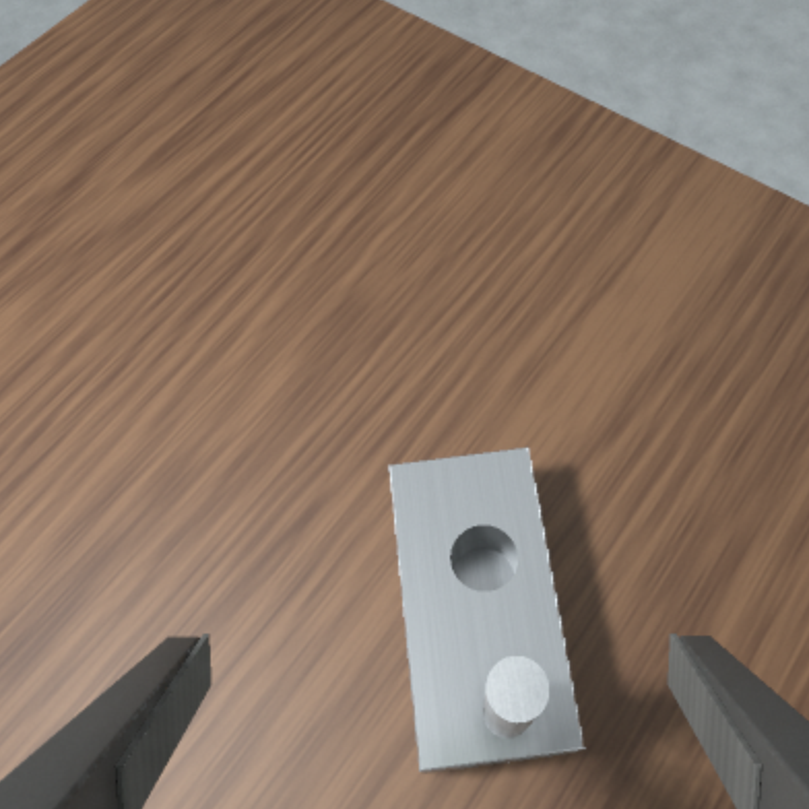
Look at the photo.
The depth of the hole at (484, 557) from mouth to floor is 27mm.
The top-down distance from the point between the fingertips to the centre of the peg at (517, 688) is 16mm.
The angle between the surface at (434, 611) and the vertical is 90 degrees.
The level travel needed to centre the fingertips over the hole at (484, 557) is 45mm.
